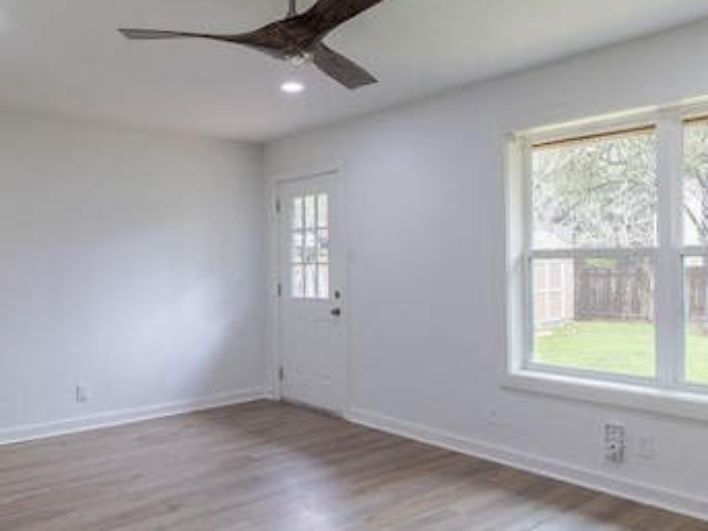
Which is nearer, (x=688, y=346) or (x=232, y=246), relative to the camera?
(x=688, y=346)

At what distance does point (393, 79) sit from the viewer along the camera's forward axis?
3.92 meters

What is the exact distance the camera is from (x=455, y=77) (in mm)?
3889

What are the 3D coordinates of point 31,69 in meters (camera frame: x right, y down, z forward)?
(-1.92, -1.17, 3.66)

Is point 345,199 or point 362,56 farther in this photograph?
point 345,199

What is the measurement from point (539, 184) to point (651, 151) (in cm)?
72

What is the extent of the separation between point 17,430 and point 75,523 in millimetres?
1875

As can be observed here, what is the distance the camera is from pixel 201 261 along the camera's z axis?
554 cm

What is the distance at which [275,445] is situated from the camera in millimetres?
4330

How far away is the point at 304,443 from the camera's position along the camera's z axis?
14.4 ft

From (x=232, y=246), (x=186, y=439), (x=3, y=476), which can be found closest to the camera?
(x=3, y=476)

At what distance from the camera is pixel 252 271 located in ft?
19.4

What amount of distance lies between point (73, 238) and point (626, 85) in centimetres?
411

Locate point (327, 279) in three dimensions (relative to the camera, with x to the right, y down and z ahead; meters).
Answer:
(-0.23, 0.13, 5.31)

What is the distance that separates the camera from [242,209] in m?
5.81

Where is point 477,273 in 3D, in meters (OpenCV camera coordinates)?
(0.84, 0.06, 4.02)

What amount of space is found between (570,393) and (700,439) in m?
0.72

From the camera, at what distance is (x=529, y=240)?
3.90 meters

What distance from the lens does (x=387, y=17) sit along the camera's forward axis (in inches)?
115

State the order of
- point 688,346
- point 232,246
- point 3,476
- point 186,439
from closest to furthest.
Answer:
point 688,346 → point 3,476 → point 186,439 → point 232,246

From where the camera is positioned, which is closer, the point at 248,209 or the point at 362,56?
the point at 362,56

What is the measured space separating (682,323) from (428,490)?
1666mm

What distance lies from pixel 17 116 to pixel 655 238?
450cm
